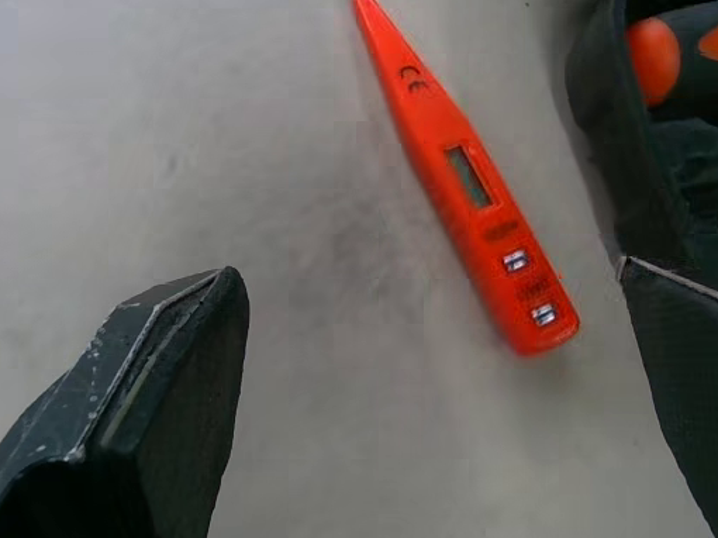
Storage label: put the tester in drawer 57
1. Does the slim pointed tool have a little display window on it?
Yes, it does.
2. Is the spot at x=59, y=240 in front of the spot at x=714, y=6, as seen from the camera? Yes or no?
Yes.
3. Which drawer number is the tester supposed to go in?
Drawer 57.
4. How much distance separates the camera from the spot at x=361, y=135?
~15.2 cm.
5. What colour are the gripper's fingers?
Black or very dark grey.
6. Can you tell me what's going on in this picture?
A bright orange-red handheld tester with a small display window and two metal contacts lies on a plain grey surface. Dark gripper fingers reach in from the left and right edges. In the upper right corner is a dark container or bag with rounded orange things in it.
